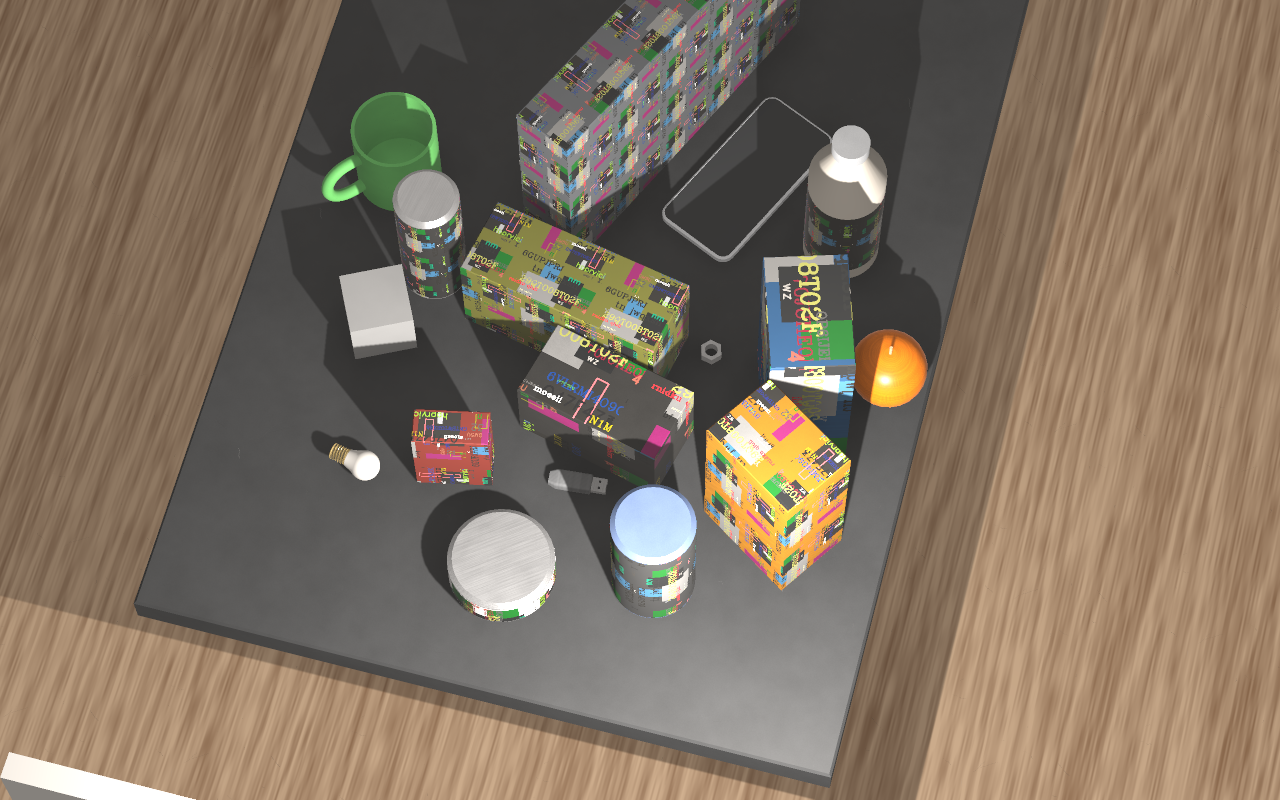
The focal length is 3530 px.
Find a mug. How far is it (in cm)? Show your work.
Position in the image: (386, 148)
Edges: (370, 200), (418, 99)
Size in pixels = sqrt((418 - 370)^2 + (200 - 99)^2) = 112 px
Actual size: about 9.3 cm
Depth = focal length * actual size / size in pixels = 3530 * 9.3 / 112 = 293.1 cm
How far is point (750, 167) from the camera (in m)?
2.936
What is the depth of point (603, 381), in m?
2.785
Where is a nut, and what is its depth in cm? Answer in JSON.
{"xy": [711, 346], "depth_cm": 287.3}
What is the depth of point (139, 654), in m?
3.594
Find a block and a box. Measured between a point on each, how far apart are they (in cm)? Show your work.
Block: at (378, 311), depth: about 283.5 cm
Box: at (571, 291), depth: about 279.4 cm
Gap across the image: about 15.6 cm
Depth gap = 283.5 - 279.4 = 4.1 cm
Total distance = sqrt(gap across the image^2 + depth gap^2) = sqrt(15.6^2 + 4.1^2) = 16.1 cm
